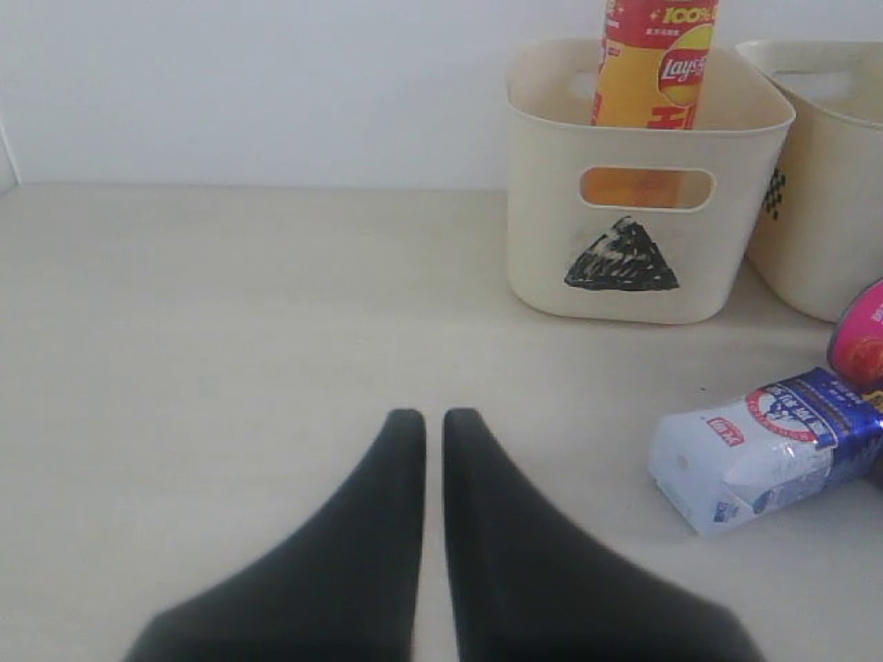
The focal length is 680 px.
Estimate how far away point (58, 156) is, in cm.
69.5
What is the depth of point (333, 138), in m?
0.668
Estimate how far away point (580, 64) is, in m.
0.599
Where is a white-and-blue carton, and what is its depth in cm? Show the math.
Position in the image: (766, 444)
Endpoints: (750, 393), (786, 504)
Apparent size = sqrt((786 - 750)^2 + (504 - 393)^2) = 117 px
Real size: about 5.6 cm
Depth = focal length * real size / apparent size = 680 * 5.6 / 117 = 32.5 cm
